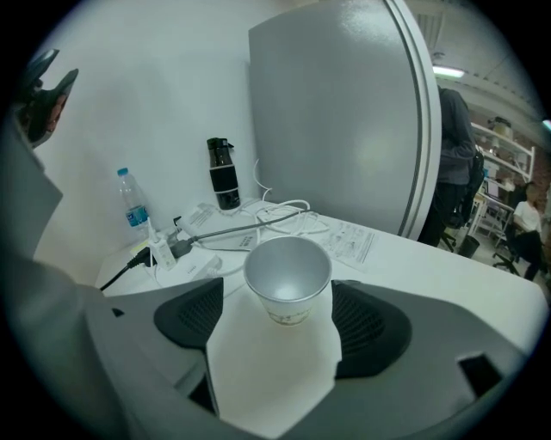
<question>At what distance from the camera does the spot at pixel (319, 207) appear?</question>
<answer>0.434 meters</answer>
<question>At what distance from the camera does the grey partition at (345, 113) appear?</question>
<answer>0.268 meters</answer>
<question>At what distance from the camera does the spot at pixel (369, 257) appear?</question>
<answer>0.204 meters</answer>
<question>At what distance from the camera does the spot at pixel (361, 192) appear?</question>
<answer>0.336 meters</answer>
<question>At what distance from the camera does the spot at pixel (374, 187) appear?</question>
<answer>0.310 meters</answer>
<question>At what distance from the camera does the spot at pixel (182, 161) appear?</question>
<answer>0.367 meters</answer>
